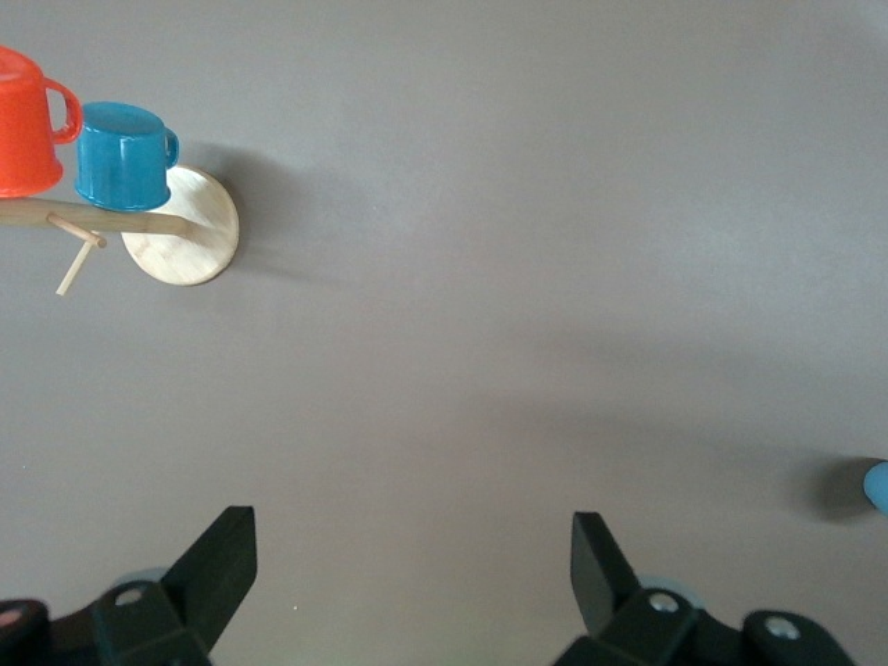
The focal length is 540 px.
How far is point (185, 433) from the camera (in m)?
0.641
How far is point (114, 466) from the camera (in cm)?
65.0
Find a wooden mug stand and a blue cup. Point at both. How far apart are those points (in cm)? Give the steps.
Wooden mug stand: at (183, 243), depth ≈ 59.0 cm
Blue cup: at (128, 151), depth ≈ 43.8 cm
Offset in the image plane ≈ 5.6 cm
Depth offset = 59.0 - 43.8 = 15.2 cm
Total distance = sqrt(offset in the image plane^2 + depth offset^2) = sqrt(5.6^2 + 15.2^2) = 16.2 cm
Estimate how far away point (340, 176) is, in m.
0.586
